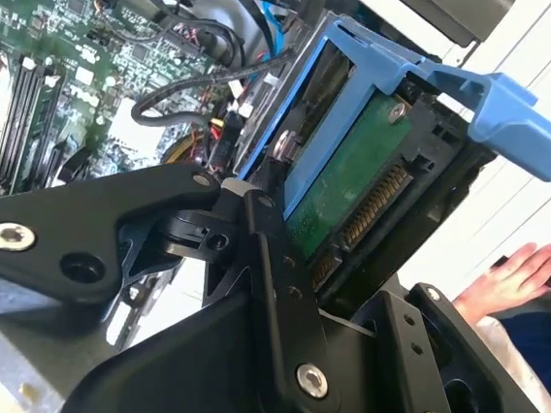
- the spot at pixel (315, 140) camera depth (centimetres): 13.8
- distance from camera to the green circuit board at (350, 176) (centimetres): 11.1
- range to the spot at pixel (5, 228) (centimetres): 6.6
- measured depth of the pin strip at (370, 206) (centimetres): 10.2
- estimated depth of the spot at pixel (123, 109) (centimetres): 36.3
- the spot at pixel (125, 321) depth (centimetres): 42.4
